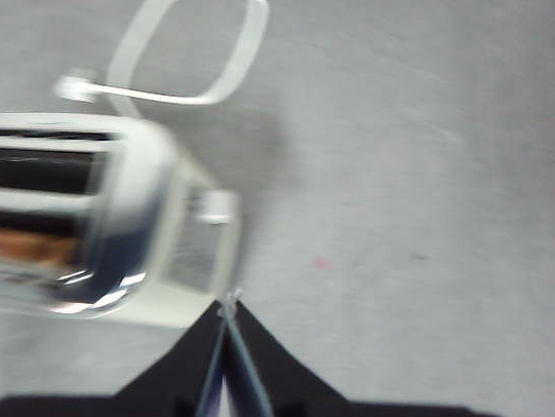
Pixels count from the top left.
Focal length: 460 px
Prompt: What direction, left or right, puts the gripper in line with the button located at (216, 205)? Format: JSON
Response: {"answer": "left"}

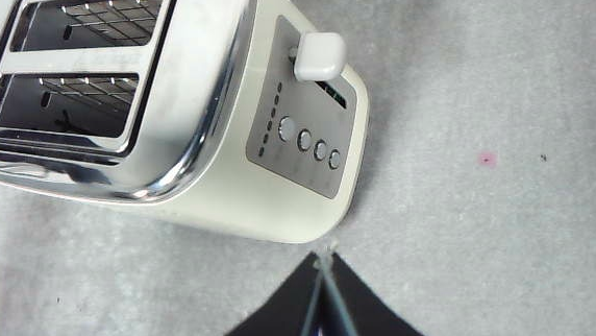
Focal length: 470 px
Prompt: What direction, left or right, puts the gripper in line with the button? Format: JSON
Response: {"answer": "left"}

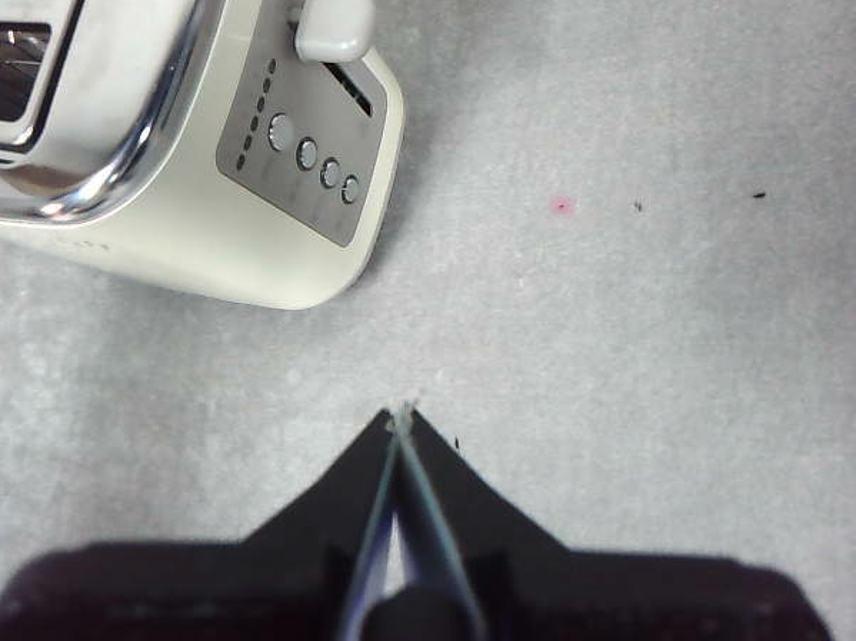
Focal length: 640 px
Prompt: What direction, left or right, puts the gripper in line with the button? Format: JSON
Response: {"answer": "left"}

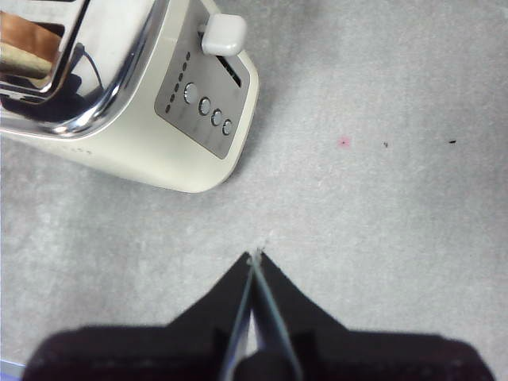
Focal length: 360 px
Prompt: What direction, left or right, puts the gripper in line with the button? Format: JSON
Response: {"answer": "left"}

